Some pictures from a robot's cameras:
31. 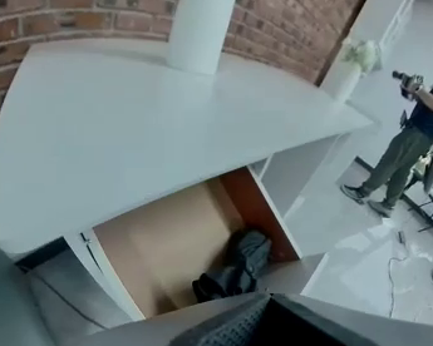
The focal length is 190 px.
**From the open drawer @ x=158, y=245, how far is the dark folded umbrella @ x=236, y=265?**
Roughly 0.138 m.

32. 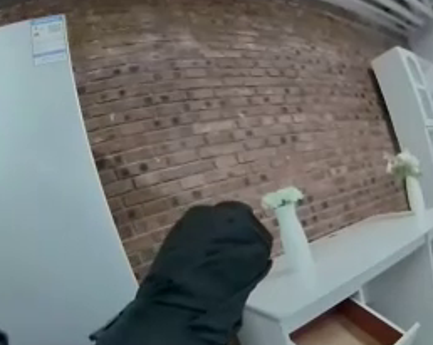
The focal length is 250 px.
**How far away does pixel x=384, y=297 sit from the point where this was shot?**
Roughly 1.049 m.

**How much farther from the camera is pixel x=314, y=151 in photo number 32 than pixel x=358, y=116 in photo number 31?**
0.790 m.

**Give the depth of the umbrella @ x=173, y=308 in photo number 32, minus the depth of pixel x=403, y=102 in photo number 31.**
-1.531 m.

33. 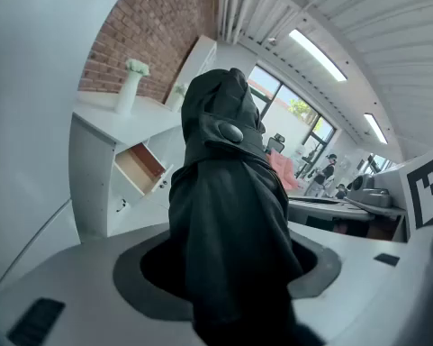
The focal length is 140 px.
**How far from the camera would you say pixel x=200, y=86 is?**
Roughly 0.107 m.

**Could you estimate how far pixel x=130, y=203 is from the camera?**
Roughly 0.618 m.

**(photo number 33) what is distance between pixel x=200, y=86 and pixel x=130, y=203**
Roughly 0.693 m.

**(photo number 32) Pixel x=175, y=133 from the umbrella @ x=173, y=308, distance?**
Roughly 1.126 m.

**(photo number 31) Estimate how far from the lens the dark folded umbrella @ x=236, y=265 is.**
Roughly 0.283 m.

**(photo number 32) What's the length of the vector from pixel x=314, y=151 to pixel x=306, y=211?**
Roughly 0.384 m.

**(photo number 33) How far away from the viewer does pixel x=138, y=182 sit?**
Roughly 0.729 m.

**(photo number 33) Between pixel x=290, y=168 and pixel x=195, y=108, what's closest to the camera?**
Pixel x=195, y=108.

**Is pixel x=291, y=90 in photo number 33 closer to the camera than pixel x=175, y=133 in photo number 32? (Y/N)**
N.

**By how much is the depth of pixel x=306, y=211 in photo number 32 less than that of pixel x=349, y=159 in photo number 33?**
2.130 m.

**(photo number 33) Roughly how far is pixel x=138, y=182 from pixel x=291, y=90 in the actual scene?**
Roughly 4.191 m.

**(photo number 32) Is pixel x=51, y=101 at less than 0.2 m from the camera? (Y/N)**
N.

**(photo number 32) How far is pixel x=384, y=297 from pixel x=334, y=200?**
Roughly 0.647 m.

